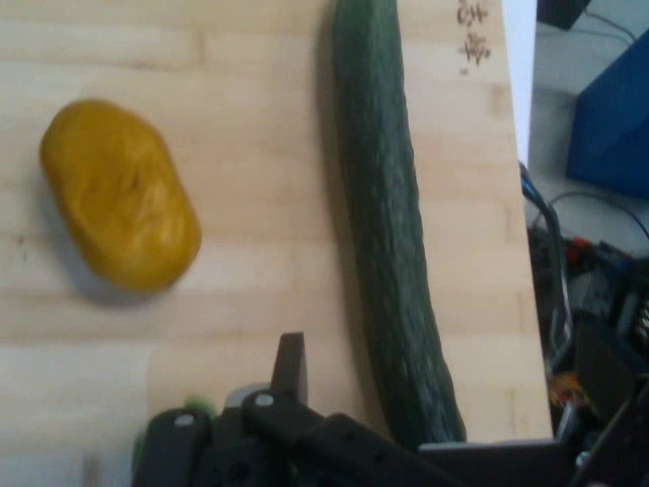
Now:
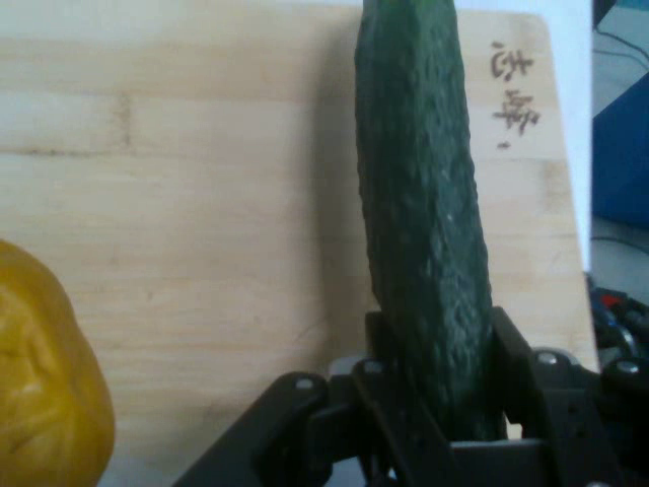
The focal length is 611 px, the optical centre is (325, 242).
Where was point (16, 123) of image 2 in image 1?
[127, 43]
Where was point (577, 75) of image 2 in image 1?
[525, 26]
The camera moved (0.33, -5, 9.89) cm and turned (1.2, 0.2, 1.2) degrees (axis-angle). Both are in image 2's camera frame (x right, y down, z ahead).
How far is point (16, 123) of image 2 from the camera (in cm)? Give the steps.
Same point in image 1: (127, 43)
Lens distortion: small
Corrected for the turn = (127, 43) rotated by (-1.2, -0.2, -1.2) degrees = (122, 61)
Parallax in x = 122 - 16 = 106 px
Pixels from centre = 122 - 325 = -203 px
Depth = (focal length × move right - pixels from centre × move ahead) / parallax = (611 × 0.33 - (-203) × 9.89) / 106 = (201.63 - (-2007.67)) / 106 = 2209.3 / 106 = 20.8 cm
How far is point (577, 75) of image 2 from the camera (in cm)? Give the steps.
Same point in image 1: (525, 26)
Lens distortion: small
Corrected for the turn = (525, 26) rotated by (-1.2, -0.2, -1.2) degrees = (517, 36)
Parallax in x = 517 - 577 = -60 px
Pixels from centre = 517 - 325 = 192 px
Depth = (focal length × move right - pixels from centre × move ahead) / parallax = (611 × 0.33 - 192 × 9.89) / (-60) = (201.63 - 1898.88) / (-60) = -1697.25 / (-60) = 28.3 cm
